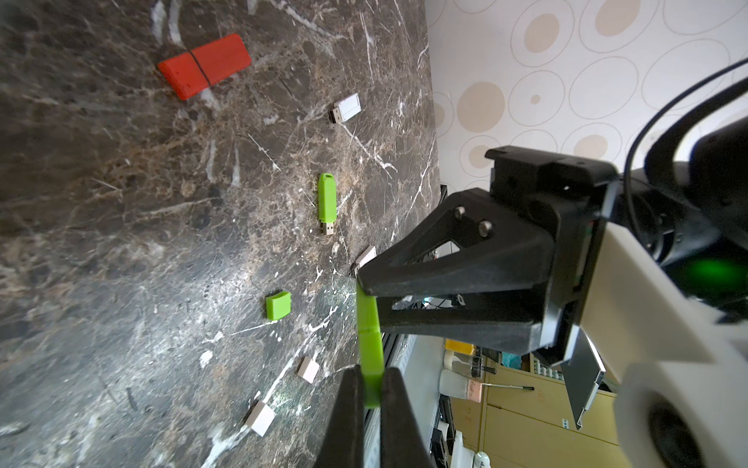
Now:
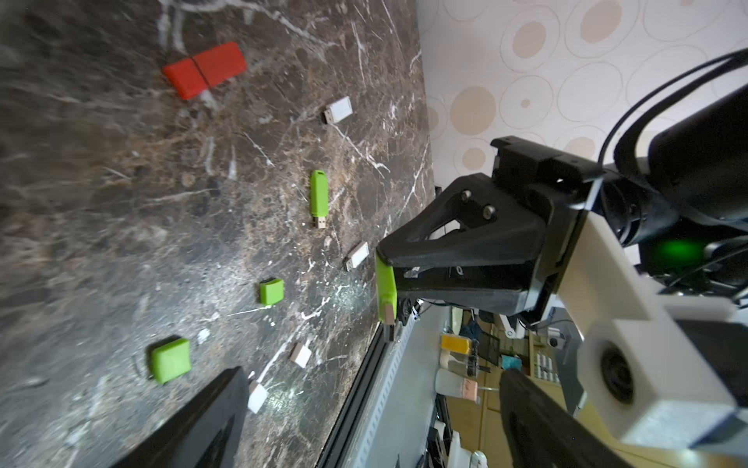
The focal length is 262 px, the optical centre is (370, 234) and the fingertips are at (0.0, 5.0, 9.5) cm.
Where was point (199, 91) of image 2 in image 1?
[199, 89]
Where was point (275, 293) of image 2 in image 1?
[281, 306]
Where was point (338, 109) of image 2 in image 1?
[346, 107]
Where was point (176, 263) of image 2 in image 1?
[175, 281]
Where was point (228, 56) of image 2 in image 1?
[230, 50]
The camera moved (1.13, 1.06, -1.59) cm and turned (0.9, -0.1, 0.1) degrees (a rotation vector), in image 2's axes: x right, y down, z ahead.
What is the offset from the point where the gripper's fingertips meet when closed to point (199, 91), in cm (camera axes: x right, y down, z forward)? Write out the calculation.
Match in image 1: (199, 89)
Lens distortion: small
Without the rotation = (199, 89) rotated by (-0.9, 0.1, -0.1) degrees = (201, 95)
Shift in y = 95 − 91 = 4 px, too small to triangulate
Estimated depth ≈ 16.2 cm
Right of the camera ≈ -10.6 cm
Down from the camera ≈ -8.3 cm
From the fingertips = (right, down, depth) − fingertips = (-10.6, -8.3, 16.2) − (0.0, 5.0, 9.5) = (-10.6, -13.3, 6.7) cm
Is that point where the fingertips would close? no
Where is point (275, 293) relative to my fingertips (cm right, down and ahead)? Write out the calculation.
Match in image 1: (281, 306)
Lens distortion: small
Without the rotation = (281, 306) rotated by (-0.9, 0.1, -0.1) degrees = (281, 311)
Shift in y = 311 − 293 = 18 px
Pixels from centre = 311 − 234 = 77 px
Depth = (focal length × move down − pixels from centre × move ahead) / shift = (262 × 1.06 − 77 × (-1.59)) / 18 = (277.72 − (-122.43)) / 18 = 400.15 / 18 = 22.2 cm
Right of the camera ≈ -8.0 cm
Down from the camera ≈ 4.7 cm
From the fingertips = (right, down, depth) − fingertips = (-8.0, 4.7, 22.2) − (0.0, 5.0, 9.5) = (-8.0, -0.3, 12.7) cm
Is that point where the fingertips would close? no
